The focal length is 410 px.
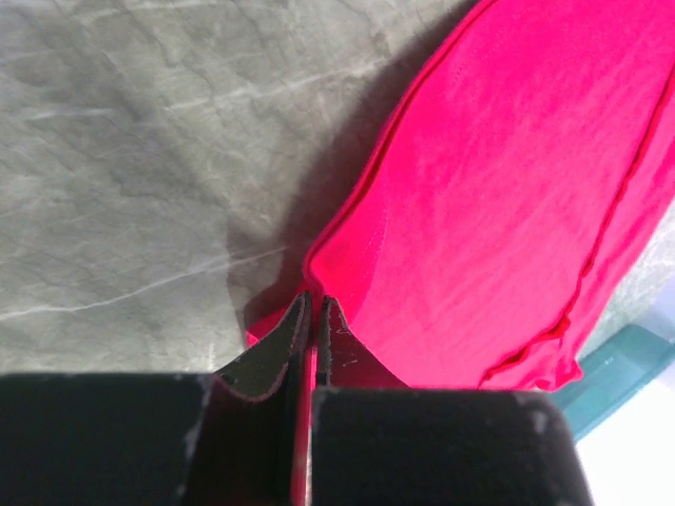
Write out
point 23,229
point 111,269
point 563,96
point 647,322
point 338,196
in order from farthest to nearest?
1. point 647,322
2. point 563,96
3. point 338,196
4. point 111,269
5. point 23,229

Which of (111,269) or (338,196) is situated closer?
(111,269)

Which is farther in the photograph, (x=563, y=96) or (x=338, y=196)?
(x=563, y=96)

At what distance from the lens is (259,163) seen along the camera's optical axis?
146mm

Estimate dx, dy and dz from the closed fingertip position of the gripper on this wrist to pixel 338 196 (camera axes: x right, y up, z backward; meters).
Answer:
(0.007, 0.043, -0.026)

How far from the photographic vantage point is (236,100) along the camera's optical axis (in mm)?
127

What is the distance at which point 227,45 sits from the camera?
0.381ft

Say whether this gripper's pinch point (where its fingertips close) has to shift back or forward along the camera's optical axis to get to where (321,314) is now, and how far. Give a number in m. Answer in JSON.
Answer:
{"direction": "back", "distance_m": 0.024}

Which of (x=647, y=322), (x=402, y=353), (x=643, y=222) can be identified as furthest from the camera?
(x=647, y=322)

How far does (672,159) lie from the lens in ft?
1.07

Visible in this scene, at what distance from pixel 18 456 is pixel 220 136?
0.12m

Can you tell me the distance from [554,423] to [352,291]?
0.575 ft

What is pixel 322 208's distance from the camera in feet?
0.57

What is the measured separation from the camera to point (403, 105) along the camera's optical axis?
159mm

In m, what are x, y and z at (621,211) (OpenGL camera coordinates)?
(0.241, 0.037, -0.345)

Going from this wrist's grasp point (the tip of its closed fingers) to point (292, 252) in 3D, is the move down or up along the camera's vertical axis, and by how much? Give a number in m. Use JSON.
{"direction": "up", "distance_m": 0.019}

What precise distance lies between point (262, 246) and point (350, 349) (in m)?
0.09

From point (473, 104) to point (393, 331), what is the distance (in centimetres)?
14.9

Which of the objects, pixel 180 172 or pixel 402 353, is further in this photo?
pixel 402 353

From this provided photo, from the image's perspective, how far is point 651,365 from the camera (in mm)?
781

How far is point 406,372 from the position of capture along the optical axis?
326 mm

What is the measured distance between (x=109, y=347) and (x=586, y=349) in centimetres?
77.4

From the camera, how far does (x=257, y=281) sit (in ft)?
0.60

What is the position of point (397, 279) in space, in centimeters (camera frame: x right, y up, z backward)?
(3.4, -1.4, -23.3)

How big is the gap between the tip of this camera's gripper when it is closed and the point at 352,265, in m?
0.05

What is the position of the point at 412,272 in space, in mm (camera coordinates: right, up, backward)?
(44, -10, -238)

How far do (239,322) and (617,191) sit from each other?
0.30 m
